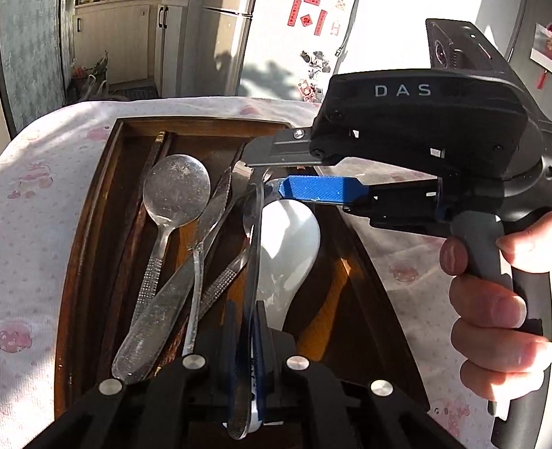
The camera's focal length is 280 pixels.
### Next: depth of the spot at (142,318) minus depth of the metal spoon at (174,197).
-5.9 centimetres

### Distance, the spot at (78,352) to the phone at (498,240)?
not in view

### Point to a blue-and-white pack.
no blue-and-white pack visible

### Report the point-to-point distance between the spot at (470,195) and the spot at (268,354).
10.4 centimetres

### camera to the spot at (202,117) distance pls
24.9 centimetres

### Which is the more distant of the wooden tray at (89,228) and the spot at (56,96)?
the spot at (56,96)

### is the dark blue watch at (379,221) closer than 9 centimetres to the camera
no dark blue watch visible

